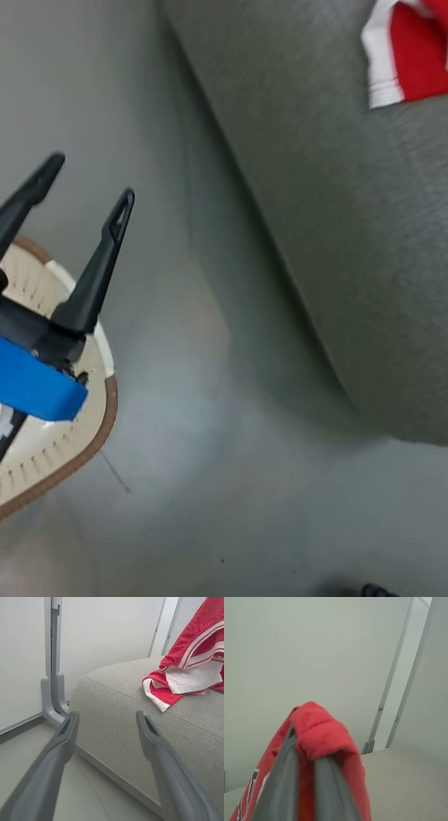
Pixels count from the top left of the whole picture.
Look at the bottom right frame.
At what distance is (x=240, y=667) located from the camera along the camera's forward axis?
47.3 centimetres

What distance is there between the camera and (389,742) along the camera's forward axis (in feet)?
3.90

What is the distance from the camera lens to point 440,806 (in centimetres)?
49.8

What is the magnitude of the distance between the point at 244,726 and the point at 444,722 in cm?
100.8

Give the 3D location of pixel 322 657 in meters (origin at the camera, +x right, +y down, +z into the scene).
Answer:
(-0.061, -0.233, 0.689)

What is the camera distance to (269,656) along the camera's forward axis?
527 millimetres

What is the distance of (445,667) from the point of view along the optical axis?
902 millimetres

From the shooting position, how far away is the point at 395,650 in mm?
1048

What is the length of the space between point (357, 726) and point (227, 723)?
2.628 ft

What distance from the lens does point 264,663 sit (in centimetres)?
52.4

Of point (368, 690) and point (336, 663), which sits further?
point (368, 690)

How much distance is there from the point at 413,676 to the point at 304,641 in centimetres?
74.5

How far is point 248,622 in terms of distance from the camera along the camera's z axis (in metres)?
0.44

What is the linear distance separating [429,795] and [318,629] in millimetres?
722

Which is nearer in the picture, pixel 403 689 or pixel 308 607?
pixel 308 607

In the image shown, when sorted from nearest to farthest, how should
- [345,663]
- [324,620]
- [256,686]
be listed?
1. [256,686]
2. [324,620]
3. [345,663]

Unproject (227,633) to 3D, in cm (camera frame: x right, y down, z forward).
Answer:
(-33.7, -23.8, 41.5)

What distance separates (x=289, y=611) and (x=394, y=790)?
0.70 meters

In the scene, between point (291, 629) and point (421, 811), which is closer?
point (421, 811)

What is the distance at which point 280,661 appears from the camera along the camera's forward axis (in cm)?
56.2

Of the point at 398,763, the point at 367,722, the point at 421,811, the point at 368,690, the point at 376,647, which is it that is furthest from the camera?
the point at 367,722

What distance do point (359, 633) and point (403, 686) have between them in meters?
0.49

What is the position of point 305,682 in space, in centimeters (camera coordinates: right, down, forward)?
(-13.9, -11.9, 67.4)
